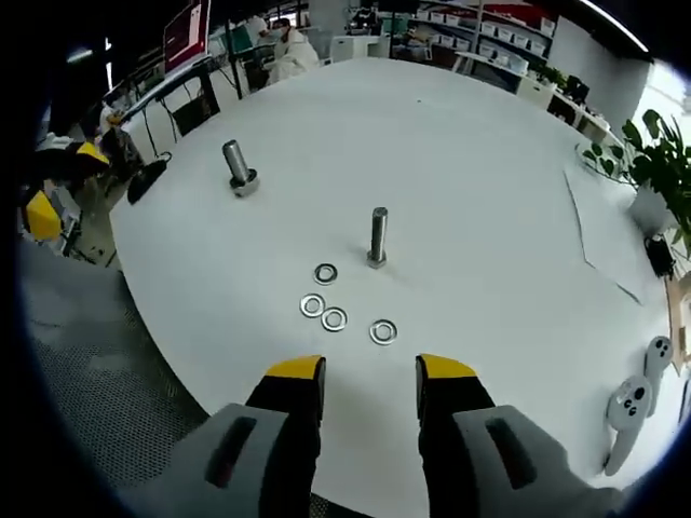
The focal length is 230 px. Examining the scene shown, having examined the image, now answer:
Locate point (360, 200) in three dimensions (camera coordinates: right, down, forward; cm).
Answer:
(-0.2, -5.9, 23.0)

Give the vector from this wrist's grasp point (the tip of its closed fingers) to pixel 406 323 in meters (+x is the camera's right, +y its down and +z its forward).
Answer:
(0.022, -0.006, 0.037)

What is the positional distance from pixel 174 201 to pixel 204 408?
0.949ft

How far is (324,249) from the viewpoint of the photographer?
199 mm

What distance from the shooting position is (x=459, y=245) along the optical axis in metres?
0.201

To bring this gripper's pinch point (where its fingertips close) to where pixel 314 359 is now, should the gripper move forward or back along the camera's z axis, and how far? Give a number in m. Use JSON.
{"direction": "back", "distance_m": 0.026}

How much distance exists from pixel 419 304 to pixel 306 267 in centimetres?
9.8

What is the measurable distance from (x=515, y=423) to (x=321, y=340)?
139mm

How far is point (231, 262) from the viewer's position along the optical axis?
193 mm

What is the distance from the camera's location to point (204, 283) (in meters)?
0.181

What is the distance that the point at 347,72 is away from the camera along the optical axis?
557mm

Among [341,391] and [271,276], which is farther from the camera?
[271,276]

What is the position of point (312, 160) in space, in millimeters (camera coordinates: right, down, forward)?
(-64, -126, 271)

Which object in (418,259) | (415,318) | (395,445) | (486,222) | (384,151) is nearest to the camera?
(395,445)

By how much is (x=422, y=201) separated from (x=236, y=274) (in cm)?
19.8

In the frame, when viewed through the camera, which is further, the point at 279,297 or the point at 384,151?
the point at 384,151

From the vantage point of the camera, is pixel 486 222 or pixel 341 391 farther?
pixel 486 222

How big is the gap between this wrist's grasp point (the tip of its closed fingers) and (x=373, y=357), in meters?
0.029

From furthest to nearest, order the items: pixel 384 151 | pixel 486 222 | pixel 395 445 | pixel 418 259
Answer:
pixel 384 151, pixel 486 222, pixel 418 259, pixel 395 445

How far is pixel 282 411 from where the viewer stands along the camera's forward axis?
0.209 ft

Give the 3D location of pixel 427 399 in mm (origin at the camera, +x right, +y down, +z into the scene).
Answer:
(23, 51, 69)

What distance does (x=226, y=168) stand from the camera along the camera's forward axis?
0.276 meters

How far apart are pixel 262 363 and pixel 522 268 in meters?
0.247

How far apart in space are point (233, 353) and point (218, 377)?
2.6cm

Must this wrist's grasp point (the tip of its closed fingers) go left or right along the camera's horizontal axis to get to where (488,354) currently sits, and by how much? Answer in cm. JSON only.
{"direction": "right", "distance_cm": 8.8}

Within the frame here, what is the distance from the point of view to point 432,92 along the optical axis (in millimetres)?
447

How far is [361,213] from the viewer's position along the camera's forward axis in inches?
8.69
